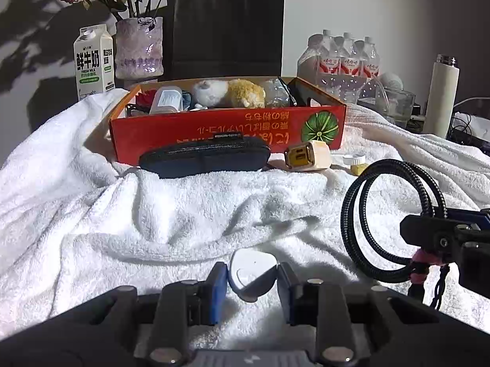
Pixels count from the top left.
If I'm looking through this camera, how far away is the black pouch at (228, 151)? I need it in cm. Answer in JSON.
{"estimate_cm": 29.6}

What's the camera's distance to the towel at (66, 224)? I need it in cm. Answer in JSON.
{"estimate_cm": 21.8}

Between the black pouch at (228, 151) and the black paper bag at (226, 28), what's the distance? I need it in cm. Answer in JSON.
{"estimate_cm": 43.3}

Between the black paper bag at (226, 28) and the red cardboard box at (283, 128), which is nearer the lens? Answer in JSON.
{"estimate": "red cardboard box"}

